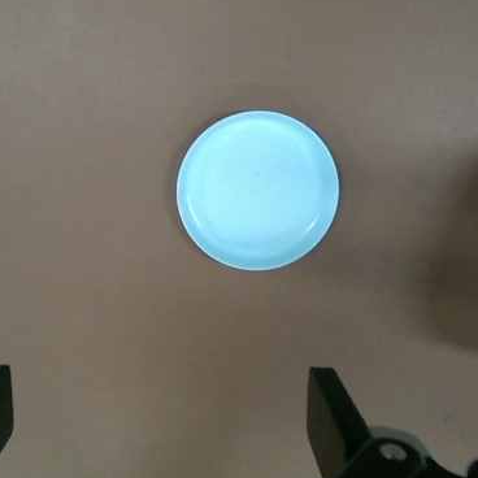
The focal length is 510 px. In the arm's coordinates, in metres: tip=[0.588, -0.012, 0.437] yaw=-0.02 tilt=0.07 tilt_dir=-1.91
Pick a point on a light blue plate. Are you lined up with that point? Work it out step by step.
Light blue plate: pixel (259, 191)
Where the gripper would land: (190, 201)
Offset right in the image ≈ 0.080 m
Offset up in the image ≈ 0.010 m
Image right, in the arm's axes = (cos(yaw), sin(yaw)) = (cos(-0.02), sin(-0.02)) = (1.000, -0.020)
Image up, in the arm's axes = (-sin(yaw), cos(yaw)) = (0.020, 1.000)
Move = offset right · image right + offset up · image up = 0.080 · (1.000, -0.020) + 0.010 · (0.020, 1.000) = (0.080, 0.008) m
Target = tip + move = (0.588, -0.012) + (0.080, 0.008) = (0.668, -0.004) m
Length of the move = √(0.080² + 0.008²) = 0.080 m
Lined up (within 0.02 m)? 0.080 ≥ 0.02, so no
